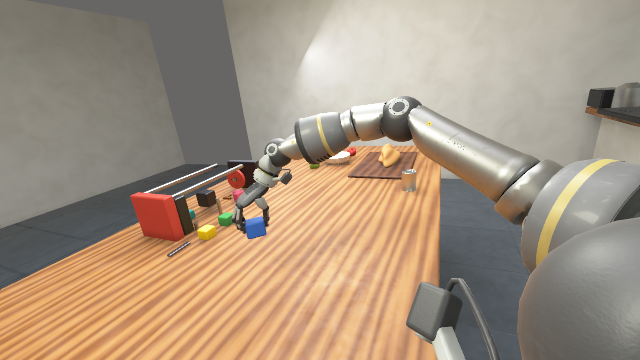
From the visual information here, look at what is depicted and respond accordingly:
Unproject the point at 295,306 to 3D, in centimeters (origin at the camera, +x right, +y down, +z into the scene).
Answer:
(-6.1, 31.3, 66.9)

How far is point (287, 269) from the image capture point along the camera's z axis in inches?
31.93

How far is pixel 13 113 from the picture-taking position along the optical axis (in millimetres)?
3821

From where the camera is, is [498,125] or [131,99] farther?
[131,99]

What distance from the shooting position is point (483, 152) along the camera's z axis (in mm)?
443

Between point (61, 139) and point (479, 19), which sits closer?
point (479, 19)

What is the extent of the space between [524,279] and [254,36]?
4520mm

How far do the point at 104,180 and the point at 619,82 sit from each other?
24.339 ft

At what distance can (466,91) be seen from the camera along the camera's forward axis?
3410 millimetres

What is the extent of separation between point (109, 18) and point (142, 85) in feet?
3.864

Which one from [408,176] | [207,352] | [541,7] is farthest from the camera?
[541,7]

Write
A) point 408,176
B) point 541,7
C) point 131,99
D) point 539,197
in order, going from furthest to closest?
point 131,99 → point 541,7 → point 408,176 → point 539,197

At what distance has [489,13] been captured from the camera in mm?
3072

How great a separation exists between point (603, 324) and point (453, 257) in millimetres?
2441

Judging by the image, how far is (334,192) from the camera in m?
1.358

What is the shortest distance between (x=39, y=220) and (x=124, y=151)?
1742 mm

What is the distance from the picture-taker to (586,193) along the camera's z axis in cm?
32.1

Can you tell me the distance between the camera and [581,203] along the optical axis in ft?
1.049

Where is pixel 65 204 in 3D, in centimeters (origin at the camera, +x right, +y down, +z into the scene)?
(-413.5, 39.8, 439.7)

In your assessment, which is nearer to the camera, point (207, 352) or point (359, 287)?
point (207, 352)

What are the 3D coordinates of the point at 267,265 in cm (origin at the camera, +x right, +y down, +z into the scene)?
(-16.3, 26.5, 84.0)

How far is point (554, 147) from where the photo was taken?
3.253 meters

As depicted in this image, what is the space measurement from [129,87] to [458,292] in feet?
20.569
